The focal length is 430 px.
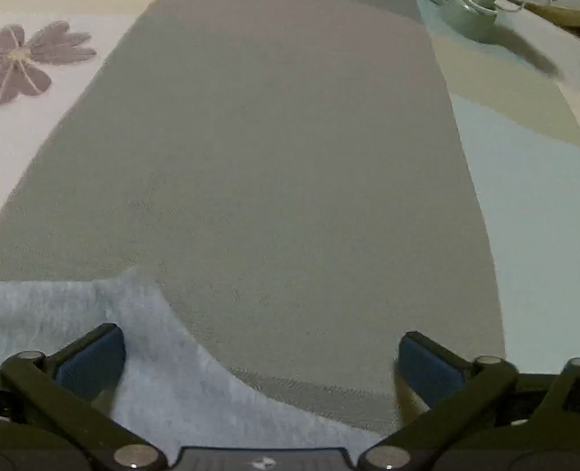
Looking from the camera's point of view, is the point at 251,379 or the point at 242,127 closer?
the point at 251,379

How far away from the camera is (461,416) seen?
7.0 cm

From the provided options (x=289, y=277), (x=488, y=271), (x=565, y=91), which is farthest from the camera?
(x=565, y=91)

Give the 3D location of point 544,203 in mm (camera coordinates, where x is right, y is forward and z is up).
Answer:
(176, 257, 22)

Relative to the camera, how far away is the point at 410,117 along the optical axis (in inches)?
10.64

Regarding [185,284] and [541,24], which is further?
[541,24]

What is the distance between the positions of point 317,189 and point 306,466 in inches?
6.50

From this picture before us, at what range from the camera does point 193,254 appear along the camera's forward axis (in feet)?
0.57

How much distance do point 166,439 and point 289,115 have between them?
18.6 cm

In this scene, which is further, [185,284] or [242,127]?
[242,127]

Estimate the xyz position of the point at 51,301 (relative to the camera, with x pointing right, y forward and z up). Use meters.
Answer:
(-0.075, 0.119, -0.021)

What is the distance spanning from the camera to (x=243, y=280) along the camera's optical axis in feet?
0.56

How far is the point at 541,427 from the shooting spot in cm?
5.9

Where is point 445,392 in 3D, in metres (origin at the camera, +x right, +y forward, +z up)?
(0.042, 0.104, -0.042)

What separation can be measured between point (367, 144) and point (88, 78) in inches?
6.78

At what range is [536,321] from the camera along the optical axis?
19.5cm

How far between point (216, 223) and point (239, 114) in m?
0.08

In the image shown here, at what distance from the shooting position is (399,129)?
0.26 metres

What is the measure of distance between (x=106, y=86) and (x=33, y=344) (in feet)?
0.55

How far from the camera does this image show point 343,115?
254 millimetres

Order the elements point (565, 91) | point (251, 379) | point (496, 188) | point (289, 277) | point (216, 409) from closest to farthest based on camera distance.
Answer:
1. point (216, 409)
2. point (251, 379)
3. point (289, 277)
4. point (496, 188)
5. point (565, 91)

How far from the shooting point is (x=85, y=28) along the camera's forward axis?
259 millimetres

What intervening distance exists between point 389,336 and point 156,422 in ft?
0.33
